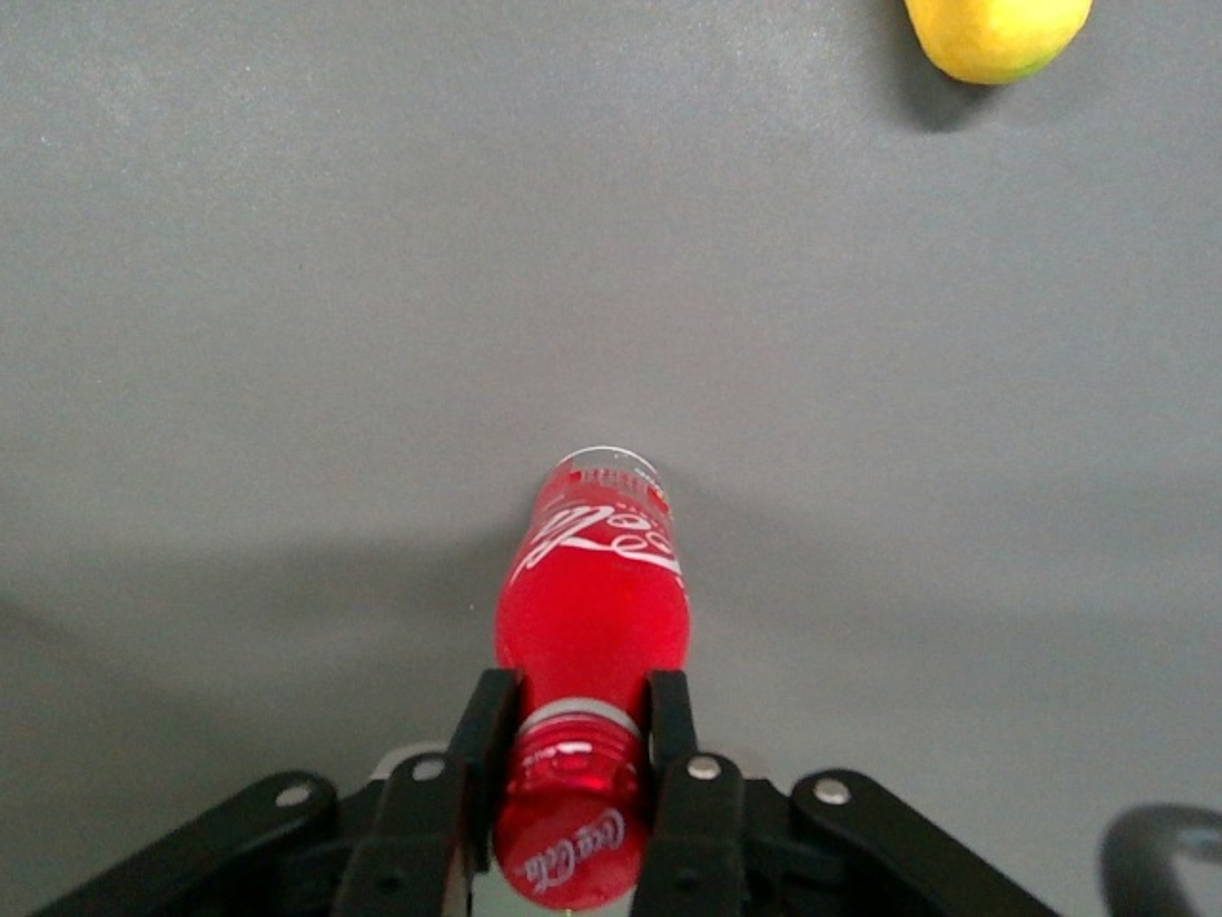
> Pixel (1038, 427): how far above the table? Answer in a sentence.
Its height is 0 millimetres.
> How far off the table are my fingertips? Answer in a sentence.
The drop is 146 millimetres.
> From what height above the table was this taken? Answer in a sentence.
The camera is at 285 millimetres.
